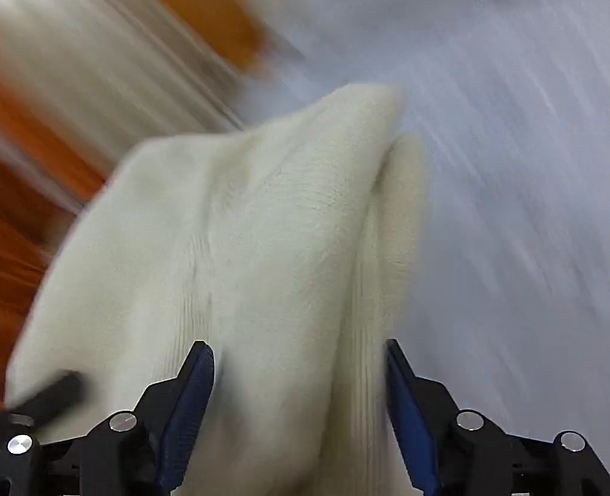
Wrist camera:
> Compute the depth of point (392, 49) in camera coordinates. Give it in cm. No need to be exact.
62 cm
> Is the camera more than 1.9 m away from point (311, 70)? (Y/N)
N
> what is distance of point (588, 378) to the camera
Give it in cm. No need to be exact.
19 cm
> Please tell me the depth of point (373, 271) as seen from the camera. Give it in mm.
126 mm
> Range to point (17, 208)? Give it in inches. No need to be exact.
52 in
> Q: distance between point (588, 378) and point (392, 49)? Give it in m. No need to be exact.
0.63 m
